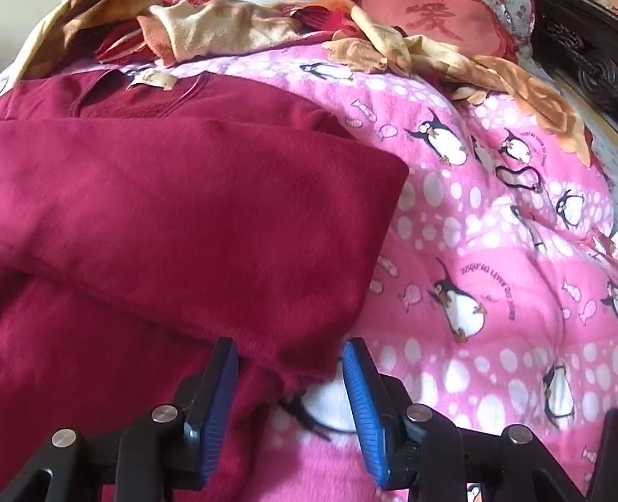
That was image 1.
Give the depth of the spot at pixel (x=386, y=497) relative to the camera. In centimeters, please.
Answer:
14.0 centimetres
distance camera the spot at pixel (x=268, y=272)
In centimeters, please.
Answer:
17.3 centimetres
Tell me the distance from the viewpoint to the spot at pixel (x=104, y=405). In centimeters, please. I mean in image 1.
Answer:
13.7 centimetres
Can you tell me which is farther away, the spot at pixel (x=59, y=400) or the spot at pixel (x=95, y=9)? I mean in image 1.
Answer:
the spot at pixel (x=95, y=9)
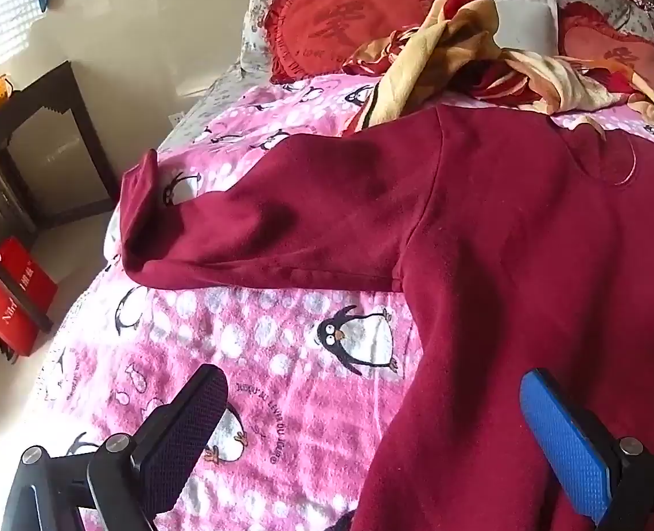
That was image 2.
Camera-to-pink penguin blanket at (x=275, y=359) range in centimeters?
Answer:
22.2 centimetres
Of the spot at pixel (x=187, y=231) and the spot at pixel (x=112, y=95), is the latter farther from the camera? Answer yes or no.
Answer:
yes
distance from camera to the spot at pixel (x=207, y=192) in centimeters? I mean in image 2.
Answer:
31.3 centimetres
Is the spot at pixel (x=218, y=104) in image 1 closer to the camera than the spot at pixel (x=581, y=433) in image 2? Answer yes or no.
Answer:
no
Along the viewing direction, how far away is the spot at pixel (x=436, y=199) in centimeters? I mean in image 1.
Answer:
23.9 centimetres
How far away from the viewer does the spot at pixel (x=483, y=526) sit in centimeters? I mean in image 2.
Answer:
12.6 centimetres
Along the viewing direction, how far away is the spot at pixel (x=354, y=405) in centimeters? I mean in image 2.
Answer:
19.6 centimetres
